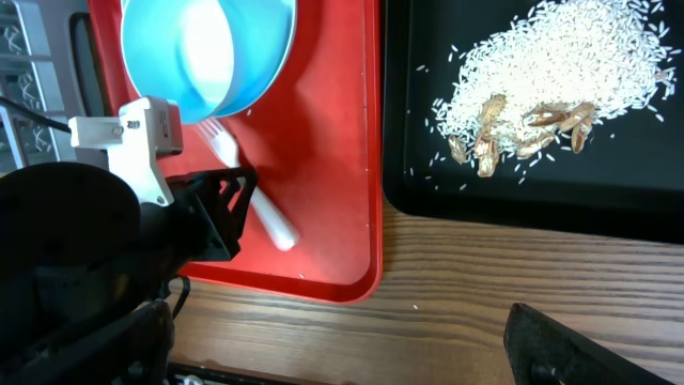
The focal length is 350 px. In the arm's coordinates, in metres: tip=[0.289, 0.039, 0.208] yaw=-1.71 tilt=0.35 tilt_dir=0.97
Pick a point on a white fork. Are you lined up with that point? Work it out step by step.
White fork: at (219, 139)
Going straight down, the gripper lands at: (420, 167)
Gap right in the image: about -0.199 m
Gap up in the image: about 0.015 m
Image right, in the arm's axes = (cos(yaw), sin(yaw)) = (cos(-1.71), sin(-1.71)) = (-0.139, -0.990)
Image up, in the arm's axes = (-sin(yaw), cos(yaw)) = (0.990, -0.139)
Move = gap right * image right + gap up * image up = -0.199 * (-0.139, -0.990) + 0.015 * (0.990, -0.139) = (0.043, 0.195) m
Target = tip + move = (0.289, 0.039) + (0.043, 0.195) = (0.332, 0.234) m
Distance to move = sqrt(0.043^2 + 0.195^2) = 0.200 m
Lined up (within 0.02 m)? 0.200 >= 0.02, so no
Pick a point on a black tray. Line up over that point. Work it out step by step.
Black tray: at (606, 191)
Going straight down, the gripper lands at: (420, 167)
Gap right in the image: about 0.135 m
Gap up in the image: about -0.007 m
Image right, in the arm's axes = (cos(yaw), sin(yaw)) = (cos(-1.71), sin(-1.71)) = (-0.139, -0.990)
Image up, in the arm's axes = (-sin(yaw), cos(yaw)) = (0.990, -0.139)
Move = gap right * image right + gap up * image up = 0.135 * (-0.139, -0.990) + (-0.007) * (0.990, -0.139) = (-0.026, -0.133) m
Target = tip + move = (0.289, 0.039) + (-0.026, -0.133) = (0.263, -0.094) m
Distance to move = sqrt((-0.026)^2 + (-0.133)^2) = 0.136 m
Already lined up (within 0.02 m)? 0.136 >= 0.02, so no
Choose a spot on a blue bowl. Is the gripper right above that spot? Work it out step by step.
Blue bowl: at (205, 47)
Going straight down, the gripper lands at: (420, 167)
Gap right in the image: about -0.208 m
Gap up in the image: about 0.102 m
Image right, in the arm's axes = (cos(yaw), sin(yaw)) = (cos(-1.71), sin(-1.71)) = (-0.139, -0.990)
Image up, in the arm's axes = (-sin(yaw), cos(yaw)) = (0.990, -0.139)
Move = gap right * image right + gap up * image up = -0.208 * (-0.139, -0.990) + 0.102 * (0.990, -0.139) = (0.130, 0.192) m
Target = tip + move = (0.289, 0.039) + (0.130, 0.192) = (0.419, 0.231) m
Distance to move = sqrt(0.130^2 + 0.192^2) = 0.232 m
Lined up (within 0.02 m)? 0.232 >= 0.02, so no
